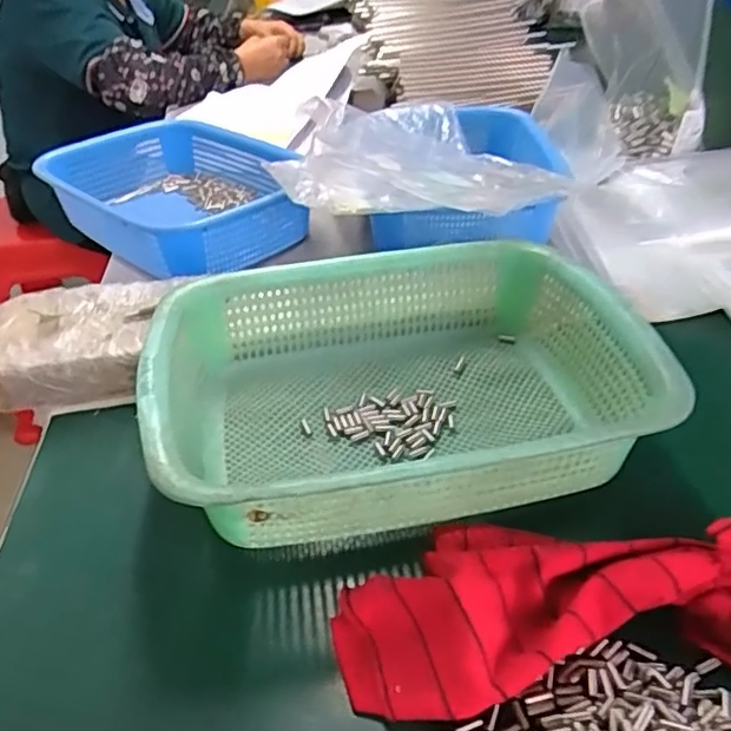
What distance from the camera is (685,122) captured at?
73.2 cm

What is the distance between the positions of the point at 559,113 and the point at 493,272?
42.5 centimetres

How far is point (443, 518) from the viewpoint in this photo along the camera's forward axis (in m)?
0.36

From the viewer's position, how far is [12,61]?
1.10 meters

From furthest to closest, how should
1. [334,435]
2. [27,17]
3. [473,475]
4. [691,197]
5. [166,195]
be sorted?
[27,17]
[166,195]
[691,197]
[334,435]
[473,475]

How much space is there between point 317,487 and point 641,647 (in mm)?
175

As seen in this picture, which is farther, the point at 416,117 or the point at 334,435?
the point at 416,117

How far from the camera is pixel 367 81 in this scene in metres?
1.02

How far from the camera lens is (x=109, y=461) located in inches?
17.39

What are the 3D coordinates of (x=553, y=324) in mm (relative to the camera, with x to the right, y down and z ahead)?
(138, -30, 483)

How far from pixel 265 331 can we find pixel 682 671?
331 millimetres

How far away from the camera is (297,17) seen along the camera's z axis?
1526 mm

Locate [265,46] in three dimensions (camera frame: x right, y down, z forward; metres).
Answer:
(-0.177, -0.566, 1.171)

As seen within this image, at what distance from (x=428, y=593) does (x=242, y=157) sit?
56.6 centimetres

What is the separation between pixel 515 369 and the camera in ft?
1.58

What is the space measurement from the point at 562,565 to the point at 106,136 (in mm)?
669

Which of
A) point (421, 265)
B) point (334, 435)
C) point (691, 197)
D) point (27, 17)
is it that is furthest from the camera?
point (27, 17)

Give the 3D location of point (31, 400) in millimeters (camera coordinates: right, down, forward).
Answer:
(-242, 25, 478)

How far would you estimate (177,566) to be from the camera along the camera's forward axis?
36.7 cm

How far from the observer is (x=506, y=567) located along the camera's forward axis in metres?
0.33

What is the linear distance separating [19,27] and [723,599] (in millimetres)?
1211

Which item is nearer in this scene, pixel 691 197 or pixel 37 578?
pixel 37 578

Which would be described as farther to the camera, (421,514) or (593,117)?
(593,117)
